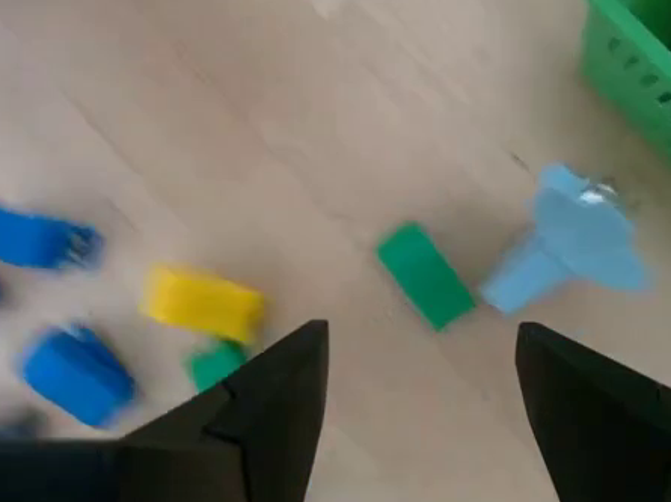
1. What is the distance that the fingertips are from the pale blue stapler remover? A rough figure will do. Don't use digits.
six centimetres
